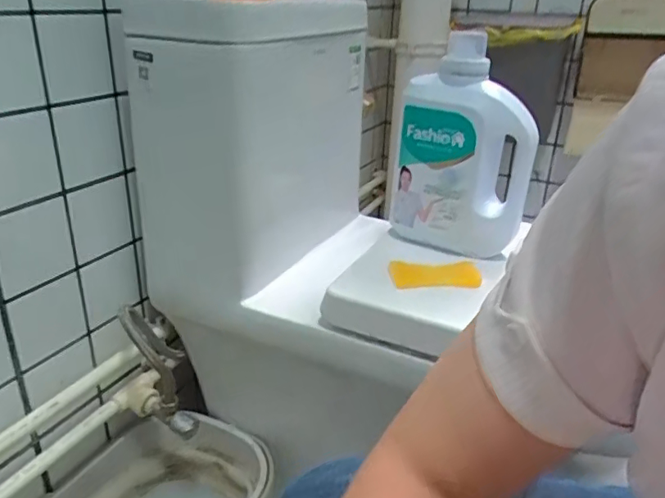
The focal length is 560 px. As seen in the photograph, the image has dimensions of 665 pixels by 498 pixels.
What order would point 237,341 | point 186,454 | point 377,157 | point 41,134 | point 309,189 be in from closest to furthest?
point 41,134, point 237,341, point 186,454, point 309,189, point 377,157

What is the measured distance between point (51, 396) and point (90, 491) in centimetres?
18.1

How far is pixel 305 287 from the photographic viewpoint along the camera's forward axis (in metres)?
0.76

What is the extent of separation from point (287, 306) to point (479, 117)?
33.0 cm

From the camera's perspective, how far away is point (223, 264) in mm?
1223

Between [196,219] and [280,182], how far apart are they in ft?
0.60

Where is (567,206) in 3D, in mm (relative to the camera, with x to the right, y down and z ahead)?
(103, -19, 245)

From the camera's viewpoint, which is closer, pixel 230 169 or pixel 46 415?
pixel 46 415

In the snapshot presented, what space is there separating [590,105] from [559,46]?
0.481ft

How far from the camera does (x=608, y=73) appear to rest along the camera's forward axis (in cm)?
120.4

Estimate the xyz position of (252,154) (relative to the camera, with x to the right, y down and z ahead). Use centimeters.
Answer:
(-13.8, -16.4, 96.6)

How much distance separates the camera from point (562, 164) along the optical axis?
128.6cm

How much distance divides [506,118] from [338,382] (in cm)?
38.5

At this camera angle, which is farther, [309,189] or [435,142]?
[309,189]

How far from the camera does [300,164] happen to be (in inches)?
42.91

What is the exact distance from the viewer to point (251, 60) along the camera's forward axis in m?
0.66

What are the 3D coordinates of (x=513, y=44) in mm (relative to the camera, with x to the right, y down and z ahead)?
(366, -414, 1129)

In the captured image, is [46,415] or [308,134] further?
[308,134]

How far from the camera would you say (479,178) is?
68.4 cm

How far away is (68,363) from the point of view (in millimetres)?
701

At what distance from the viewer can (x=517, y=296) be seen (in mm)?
262

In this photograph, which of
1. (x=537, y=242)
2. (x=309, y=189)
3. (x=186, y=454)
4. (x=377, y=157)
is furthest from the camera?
(x=377, y=157)

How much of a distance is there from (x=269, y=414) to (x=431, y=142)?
1.435 feet
